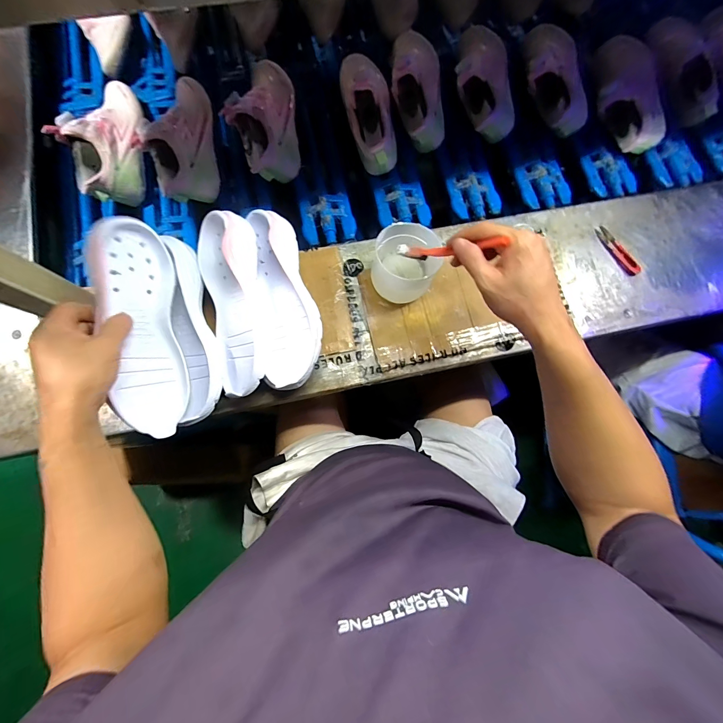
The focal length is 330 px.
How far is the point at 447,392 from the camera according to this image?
818 millimetres

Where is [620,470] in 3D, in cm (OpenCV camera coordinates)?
(25.6, 10.7, 32.2)

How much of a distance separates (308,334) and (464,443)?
35.1 cm

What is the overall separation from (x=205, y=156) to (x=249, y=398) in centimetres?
42.5

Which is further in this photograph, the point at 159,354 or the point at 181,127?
the point at 181,127

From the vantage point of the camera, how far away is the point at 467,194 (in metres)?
0.609

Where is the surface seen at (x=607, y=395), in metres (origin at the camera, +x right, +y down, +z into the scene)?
(0.242, 0.033, 0.320)

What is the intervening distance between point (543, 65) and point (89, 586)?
98.9 cm

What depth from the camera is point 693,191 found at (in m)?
0.587

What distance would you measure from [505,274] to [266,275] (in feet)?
1.050

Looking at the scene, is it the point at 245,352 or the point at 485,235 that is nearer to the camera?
the point at 485,235

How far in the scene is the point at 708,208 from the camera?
58.1 cm

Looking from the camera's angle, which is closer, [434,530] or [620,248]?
[434,530]

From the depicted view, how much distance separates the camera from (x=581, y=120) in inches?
24.39

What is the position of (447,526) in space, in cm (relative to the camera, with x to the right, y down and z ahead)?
(7.9, 15.1, 29.8)

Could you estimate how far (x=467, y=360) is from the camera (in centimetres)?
51.3

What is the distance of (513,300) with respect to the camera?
31.6 centimetres

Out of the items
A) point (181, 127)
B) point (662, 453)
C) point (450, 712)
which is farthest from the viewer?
point (662, 453)

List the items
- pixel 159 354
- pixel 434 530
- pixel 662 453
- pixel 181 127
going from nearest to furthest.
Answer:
pixel 434 530 < pixel 159 354 < pixel 181 127 < pixel 662 453

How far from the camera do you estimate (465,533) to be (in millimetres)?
284

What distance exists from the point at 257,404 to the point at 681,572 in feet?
1.566

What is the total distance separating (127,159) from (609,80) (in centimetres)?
87.0

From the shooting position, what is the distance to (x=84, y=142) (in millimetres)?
535
